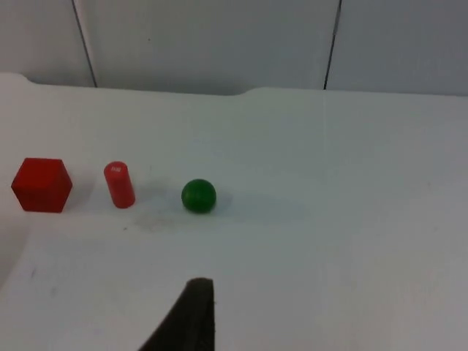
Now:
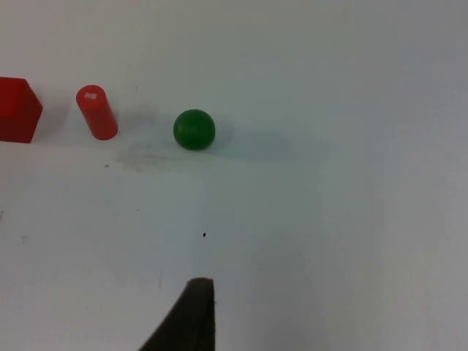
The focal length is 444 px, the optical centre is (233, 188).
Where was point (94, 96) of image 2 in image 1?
[119, 169]
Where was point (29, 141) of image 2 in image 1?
[60, 211]
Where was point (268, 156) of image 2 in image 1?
[261, 217]
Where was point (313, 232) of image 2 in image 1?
[303, 276]
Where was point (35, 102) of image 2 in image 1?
[67, 179]
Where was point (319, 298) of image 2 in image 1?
[311, 332]
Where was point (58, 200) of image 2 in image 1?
[83, 257]
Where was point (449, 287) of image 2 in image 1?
[425, 319]
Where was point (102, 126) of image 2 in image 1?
[122, 195]
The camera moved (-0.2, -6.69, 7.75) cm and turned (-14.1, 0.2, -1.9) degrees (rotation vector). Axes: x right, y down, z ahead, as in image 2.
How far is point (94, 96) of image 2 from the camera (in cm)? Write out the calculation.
Same point in image 1: (119, 169)
Lens distortion: small
With the camera's turn undone = (119, 169) rotated by (14.1, -0.2, 1.9) degrees = (115, 52)
Parallax in y = 52 − 96 = -44 px
Pixels from centre = 52 − 188 = -136 px
Depth = (focal length × move down − pixels from centre × move ahead) ÷ parallax = (444 × (-6.69) − (-136) × 7.75) ÷ (-44) = (-2970.36 − (-1054)) ÷ (-44) = -1916.36 ÷ (-44) = 43.6 cm
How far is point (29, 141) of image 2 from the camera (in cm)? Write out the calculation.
Same point in image 1: (60, 211)
Lens distortion: small
With the camera's turn undone = (60, 211) rotated by (14.1, -0.2, 1.9) degrees = (56, 95)
Parallax in y = 95 − 141 = -46 px
Pixels from centre = 95 − 188 = -93 px
Depth = (focal length × move down − pixels from centre × move ahead) ÷ parallax = (444 × (-6.69) − (-93) × 7.75) ÷ (-46) = (-2970.36 − (-720.75)) ÷ (-46) = -2249.61 ÷ (-46) = 48.9 cm
